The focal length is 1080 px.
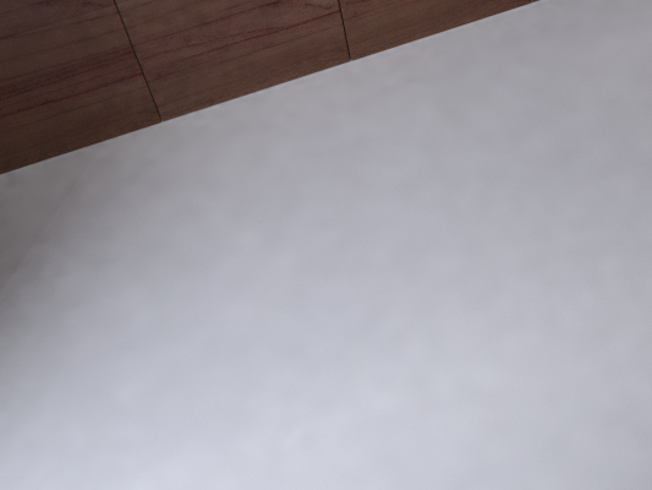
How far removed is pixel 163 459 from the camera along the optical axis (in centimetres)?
135

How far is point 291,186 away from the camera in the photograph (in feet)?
5.27

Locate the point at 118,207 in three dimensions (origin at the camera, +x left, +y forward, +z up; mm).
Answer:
(307, 1638, 56)

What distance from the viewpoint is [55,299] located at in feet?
5.07

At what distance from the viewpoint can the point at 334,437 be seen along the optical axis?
4.36 feet

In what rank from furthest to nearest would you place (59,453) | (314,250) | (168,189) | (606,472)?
(168,189) > (314,250) > (59,453) > (606,472)

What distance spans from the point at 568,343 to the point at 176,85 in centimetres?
73

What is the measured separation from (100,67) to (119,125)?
0.12 m

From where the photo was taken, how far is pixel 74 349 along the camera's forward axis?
1.48 meters

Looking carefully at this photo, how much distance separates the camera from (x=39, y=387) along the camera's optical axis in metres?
1.45

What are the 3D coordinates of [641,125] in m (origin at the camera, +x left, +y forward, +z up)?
(-0.47, 1.57, 0.18)

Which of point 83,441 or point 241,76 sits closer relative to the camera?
point 83,441

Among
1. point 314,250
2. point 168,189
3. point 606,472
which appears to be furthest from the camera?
point 168,189

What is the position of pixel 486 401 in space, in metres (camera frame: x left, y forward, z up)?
(-0.20, 1.32, -0.19)

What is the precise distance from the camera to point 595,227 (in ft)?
4.80

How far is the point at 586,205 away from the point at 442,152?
23cm

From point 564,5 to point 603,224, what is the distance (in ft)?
1.55

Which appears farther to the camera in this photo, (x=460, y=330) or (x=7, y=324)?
(x=7, y=324)

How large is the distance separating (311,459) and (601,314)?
412 mm

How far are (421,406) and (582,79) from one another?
619 mm

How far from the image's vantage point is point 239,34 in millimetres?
1658

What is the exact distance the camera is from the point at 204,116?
1732 millimetres

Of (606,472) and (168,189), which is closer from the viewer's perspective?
(606,472)
